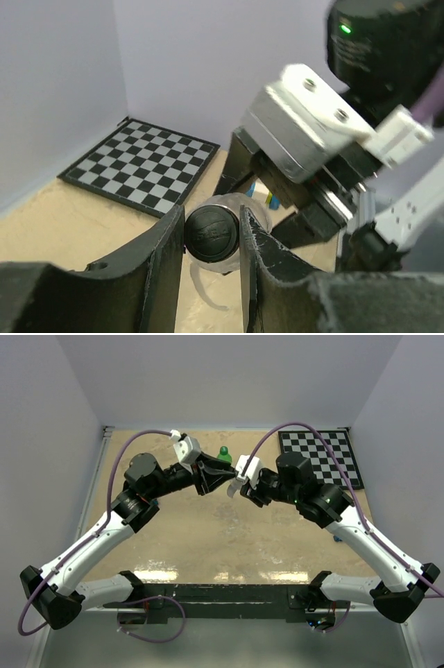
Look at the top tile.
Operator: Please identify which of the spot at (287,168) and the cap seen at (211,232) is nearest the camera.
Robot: spot at (287,168)
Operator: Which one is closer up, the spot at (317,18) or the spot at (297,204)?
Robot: spot at (297,204)
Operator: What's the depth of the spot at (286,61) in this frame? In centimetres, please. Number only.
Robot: 65.1
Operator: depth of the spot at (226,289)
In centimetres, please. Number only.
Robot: 51.8
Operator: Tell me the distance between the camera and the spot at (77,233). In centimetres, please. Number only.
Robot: 57.2
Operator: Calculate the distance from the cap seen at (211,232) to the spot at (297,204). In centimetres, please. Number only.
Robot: 8.3
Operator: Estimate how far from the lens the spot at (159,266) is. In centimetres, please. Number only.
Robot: 9.0
